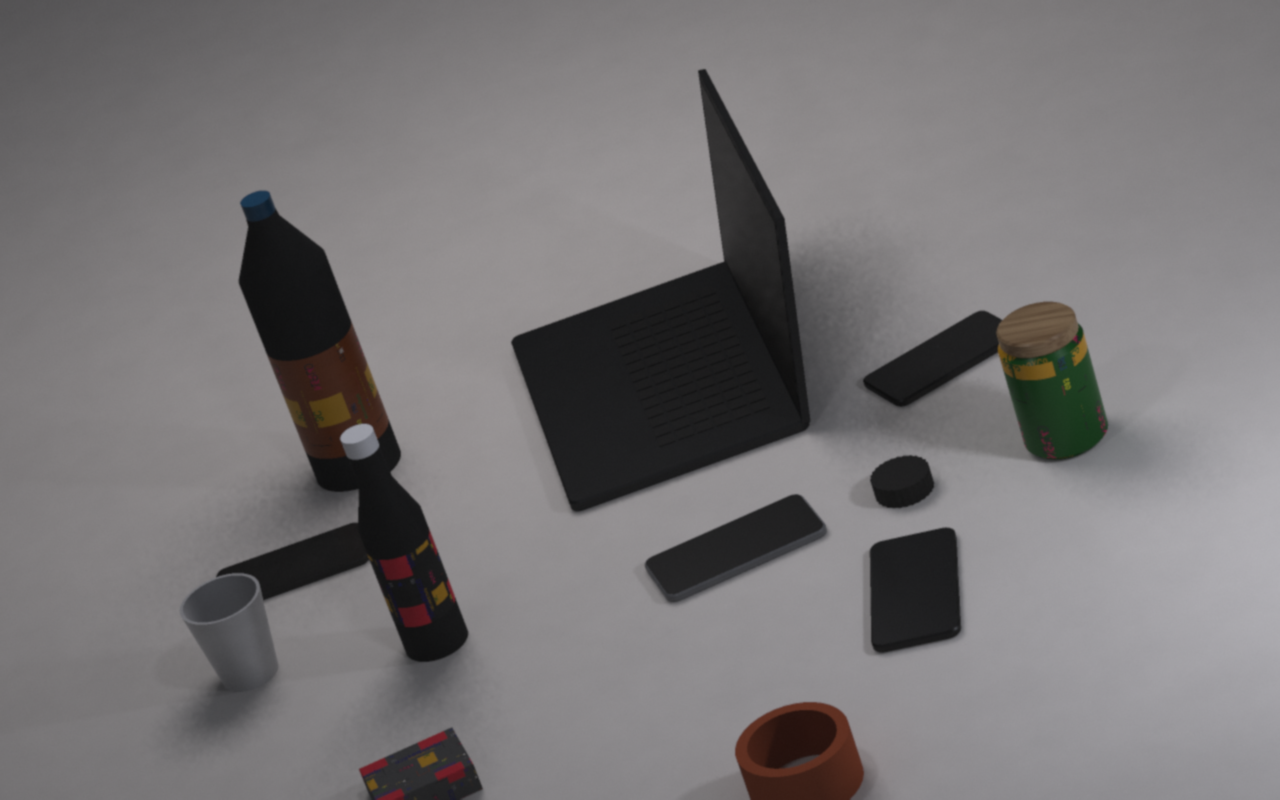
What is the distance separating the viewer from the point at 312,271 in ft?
12.235

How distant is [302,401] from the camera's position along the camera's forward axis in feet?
12.431

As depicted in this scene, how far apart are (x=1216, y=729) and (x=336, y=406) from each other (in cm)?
102.9

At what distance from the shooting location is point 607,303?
3.980 metres

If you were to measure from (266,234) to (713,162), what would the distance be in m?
0.473

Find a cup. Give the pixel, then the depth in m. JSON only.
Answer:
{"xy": [232, 630], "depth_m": 3.544}

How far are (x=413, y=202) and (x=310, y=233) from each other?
4.69 inches

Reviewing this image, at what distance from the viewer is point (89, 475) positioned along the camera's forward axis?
4.013 metres

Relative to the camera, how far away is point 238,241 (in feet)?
14.321

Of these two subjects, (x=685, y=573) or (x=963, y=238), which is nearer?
(x=685, y=573)

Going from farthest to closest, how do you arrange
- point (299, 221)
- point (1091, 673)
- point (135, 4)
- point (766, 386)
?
point (135, 4) → point (299, 221) → point (766, 386) → point (1091, 673)

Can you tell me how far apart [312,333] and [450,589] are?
0.347 metres

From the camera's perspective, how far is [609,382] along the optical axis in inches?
151.42

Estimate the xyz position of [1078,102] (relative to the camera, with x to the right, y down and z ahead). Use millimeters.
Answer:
(455, -309, 4078)

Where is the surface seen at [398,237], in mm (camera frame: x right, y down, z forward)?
(-262, -176, 4262)

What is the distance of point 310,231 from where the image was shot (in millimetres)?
4335

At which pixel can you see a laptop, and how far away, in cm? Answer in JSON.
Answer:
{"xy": [678, 352], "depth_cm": 385.5}

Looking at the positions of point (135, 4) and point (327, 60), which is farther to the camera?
point (135, 4)

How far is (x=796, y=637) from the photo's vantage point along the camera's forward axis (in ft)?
11.187
